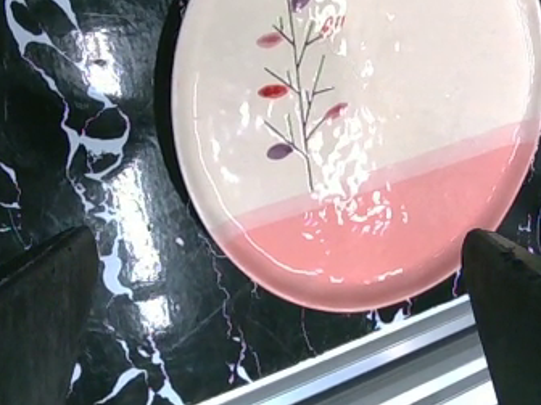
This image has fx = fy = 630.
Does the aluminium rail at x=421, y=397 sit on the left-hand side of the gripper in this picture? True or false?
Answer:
False.
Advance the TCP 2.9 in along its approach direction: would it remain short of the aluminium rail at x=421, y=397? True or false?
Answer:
False.
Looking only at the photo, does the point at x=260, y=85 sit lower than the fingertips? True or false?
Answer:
False.
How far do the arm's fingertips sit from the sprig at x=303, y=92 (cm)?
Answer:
I'd put it at 14 cm.
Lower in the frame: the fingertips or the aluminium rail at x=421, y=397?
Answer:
In the frame, the aluminium rail at x=421, y=397 appears lower than the fingertips.
